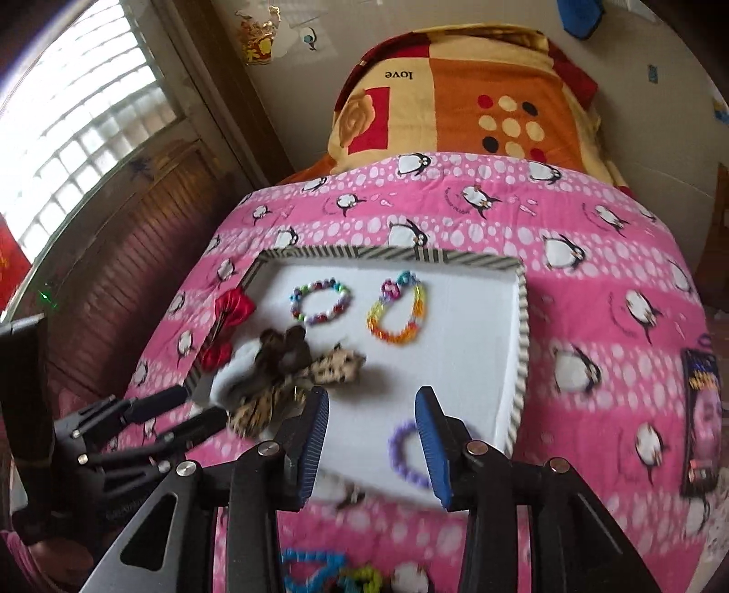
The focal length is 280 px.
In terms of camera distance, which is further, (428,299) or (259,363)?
(428,299)

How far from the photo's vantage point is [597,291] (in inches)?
8.62

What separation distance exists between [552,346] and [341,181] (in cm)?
39.9

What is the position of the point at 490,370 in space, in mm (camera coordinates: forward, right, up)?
(225, 107, -41)

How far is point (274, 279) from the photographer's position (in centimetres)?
37.0

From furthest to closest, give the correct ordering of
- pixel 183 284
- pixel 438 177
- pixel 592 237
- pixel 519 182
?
pixel 183 284, pixel 438 177, pixel 519 182, pixel 592 237

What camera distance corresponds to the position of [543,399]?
0.20 meters

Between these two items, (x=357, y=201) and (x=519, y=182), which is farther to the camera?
(x=357, y=201)

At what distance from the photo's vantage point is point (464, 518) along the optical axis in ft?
0.54

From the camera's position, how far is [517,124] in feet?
1.04

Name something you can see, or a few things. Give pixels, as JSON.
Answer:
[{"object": "dark card", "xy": [702, 411]}, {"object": "purple bracelet", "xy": [403, 452]}]

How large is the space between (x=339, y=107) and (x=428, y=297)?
0.49 m

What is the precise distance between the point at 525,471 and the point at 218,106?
0.87 meters

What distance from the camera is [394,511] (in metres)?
0.18

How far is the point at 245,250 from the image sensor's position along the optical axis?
0.43 m

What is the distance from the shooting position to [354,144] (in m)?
0.44

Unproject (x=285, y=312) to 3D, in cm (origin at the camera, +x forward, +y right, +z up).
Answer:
(32.9, -9.8, 1.4)

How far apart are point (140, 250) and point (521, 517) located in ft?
2.45
